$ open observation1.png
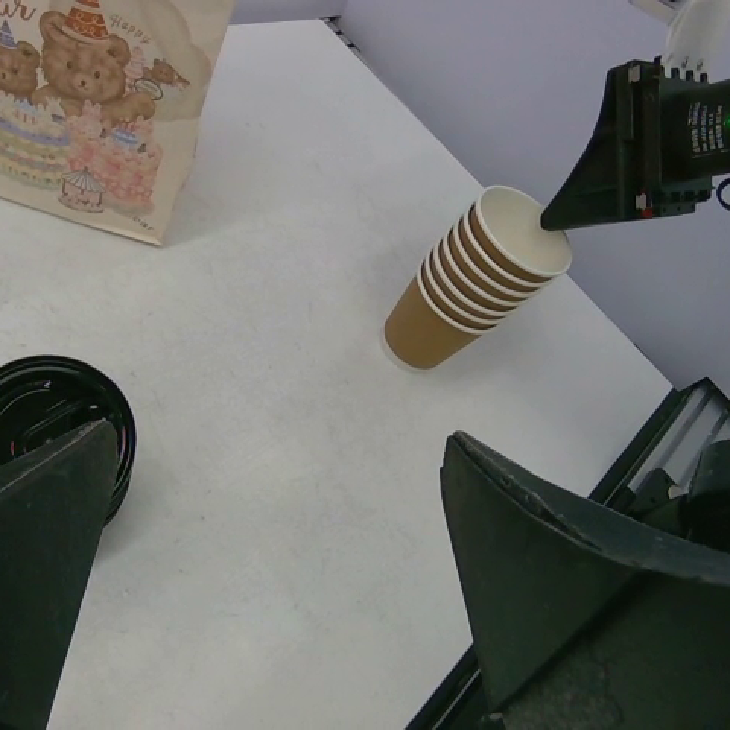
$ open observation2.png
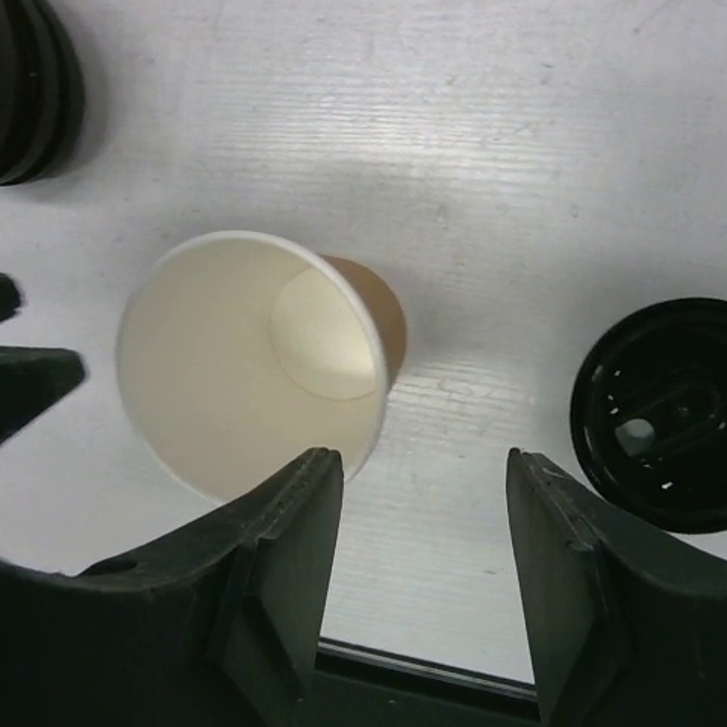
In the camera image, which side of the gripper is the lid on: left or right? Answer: right
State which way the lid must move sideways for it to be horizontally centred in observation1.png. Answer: right
